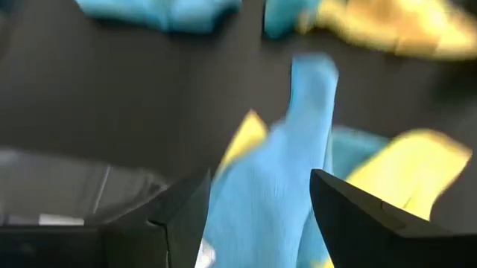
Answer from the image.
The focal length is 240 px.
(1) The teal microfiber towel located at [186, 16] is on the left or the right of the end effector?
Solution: left
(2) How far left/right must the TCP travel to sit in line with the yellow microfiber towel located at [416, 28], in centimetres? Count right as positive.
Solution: 19.2
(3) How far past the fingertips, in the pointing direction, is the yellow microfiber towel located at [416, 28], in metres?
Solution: 0.206
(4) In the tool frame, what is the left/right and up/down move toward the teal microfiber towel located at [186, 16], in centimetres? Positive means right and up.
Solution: [-6.7, 8.4]
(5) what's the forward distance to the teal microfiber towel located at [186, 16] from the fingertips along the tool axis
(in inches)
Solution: 7.2
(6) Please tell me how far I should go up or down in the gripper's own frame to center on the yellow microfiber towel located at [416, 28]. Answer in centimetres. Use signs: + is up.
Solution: 7.4
